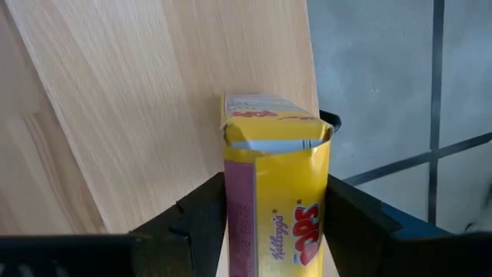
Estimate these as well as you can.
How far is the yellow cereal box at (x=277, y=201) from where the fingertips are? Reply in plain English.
1 inch away.
